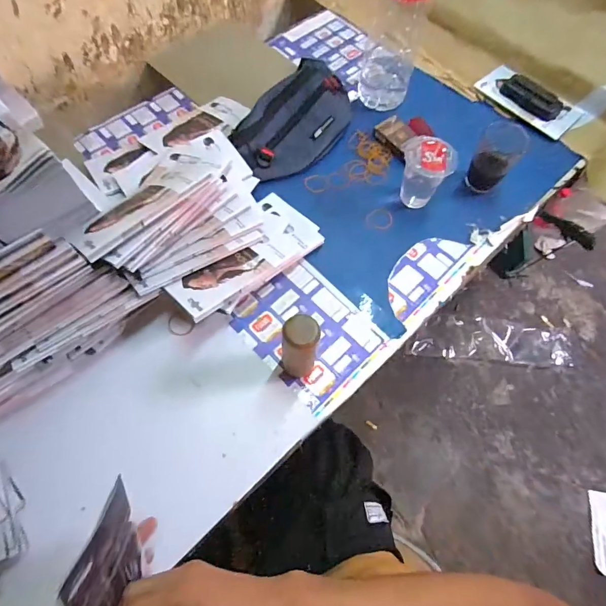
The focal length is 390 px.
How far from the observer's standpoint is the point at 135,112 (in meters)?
0.675

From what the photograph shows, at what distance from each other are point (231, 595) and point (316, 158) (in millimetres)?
577

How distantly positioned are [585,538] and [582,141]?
1128 millimetres

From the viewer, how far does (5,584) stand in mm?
389

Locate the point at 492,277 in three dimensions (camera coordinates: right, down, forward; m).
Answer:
(0.718, -0.097, 1.488)

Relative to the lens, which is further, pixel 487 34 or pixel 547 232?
pixel 547 232

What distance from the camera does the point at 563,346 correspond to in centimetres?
138.0

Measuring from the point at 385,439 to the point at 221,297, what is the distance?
0.919m

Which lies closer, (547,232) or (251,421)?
(251,421)

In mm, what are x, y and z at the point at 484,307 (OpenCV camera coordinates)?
(652, 15, 1407)

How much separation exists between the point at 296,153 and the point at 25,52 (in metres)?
0.420

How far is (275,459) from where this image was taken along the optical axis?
45.0 cm

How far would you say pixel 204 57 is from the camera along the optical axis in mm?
793

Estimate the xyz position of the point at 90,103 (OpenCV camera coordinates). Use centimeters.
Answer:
(-37.8, -35.4, 69.7)

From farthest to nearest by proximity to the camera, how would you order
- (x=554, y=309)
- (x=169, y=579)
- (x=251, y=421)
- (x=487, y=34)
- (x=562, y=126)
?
1. (x=554, y=309)
2. (x=487, y=34)
3. (x=562, y=126)
4. (x=251, y=421)
5. (x=169, y=579)

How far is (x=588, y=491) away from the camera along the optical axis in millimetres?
1200

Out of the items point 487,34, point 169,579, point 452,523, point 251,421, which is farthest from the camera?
point 452,523

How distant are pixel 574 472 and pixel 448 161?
117.5 centimetres

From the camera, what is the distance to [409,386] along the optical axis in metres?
1.263

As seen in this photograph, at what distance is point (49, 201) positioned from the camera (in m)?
0.440

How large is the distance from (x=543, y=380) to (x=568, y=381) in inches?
3.18

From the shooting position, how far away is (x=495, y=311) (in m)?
1.400

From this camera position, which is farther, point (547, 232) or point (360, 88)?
point (547, 232)
